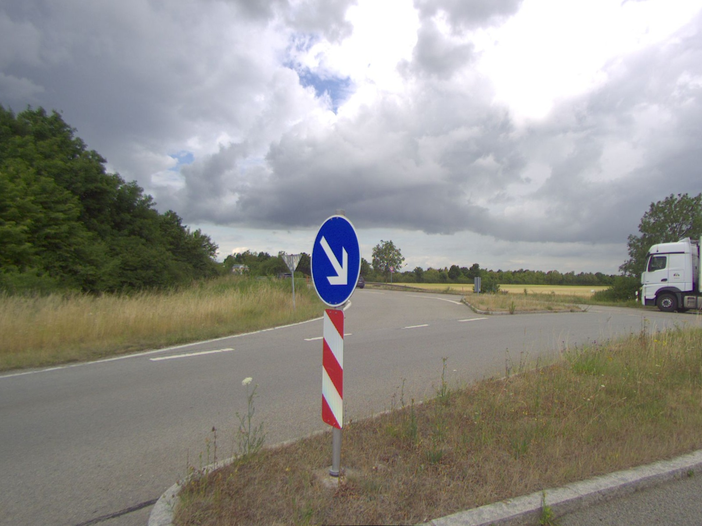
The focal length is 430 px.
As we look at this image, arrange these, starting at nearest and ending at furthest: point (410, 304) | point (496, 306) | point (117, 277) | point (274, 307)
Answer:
1. point (274, 307)
2. point (496, 306)
3. point (410, 304)
4. point (117, 277)

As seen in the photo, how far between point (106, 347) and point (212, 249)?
33.3 meters

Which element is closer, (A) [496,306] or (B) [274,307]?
(B) [274,307]

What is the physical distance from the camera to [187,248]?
3673 centimetres

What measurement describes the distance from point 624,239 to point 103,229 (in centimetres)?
3871

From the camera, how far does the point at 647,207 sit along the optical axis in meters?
34.4

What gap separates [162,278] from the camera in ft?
86.6

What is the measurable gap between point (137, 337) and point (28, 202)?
13358 millimetres

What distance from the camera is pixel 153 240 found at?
2842cm

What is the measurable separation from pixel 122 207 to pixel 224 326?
2012cm

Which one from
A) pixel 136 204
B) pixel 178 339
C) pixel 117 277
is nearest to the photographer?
pixel 178 339

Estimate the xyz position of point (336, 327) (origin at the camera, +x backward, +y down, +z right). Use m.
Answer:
(-11.46, 1.63, -0.36)

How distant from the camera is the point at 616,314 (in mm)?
15209

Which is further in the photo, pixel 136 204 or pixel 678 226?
pixel 678 226

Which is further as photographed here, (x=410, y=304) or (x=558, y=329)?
(x=410, y=304)

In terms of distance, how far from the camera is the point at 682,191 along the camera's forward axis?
32.9 m

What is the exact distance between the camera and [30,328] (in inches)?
403

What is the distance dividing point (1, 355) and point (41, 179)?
1591 cm

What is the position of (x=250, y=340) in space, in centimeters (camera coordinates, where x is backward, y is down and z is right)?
(-940, 160, -214)

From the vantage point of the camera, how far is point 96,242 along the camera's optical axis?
2182cm

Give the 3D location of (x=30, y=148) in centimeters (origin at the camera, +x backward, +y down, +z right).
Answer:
(-2176, -529, -1541)

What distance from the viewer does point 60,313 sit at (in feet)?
35.9

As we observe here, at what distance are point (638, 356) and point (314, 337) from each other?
618 cm
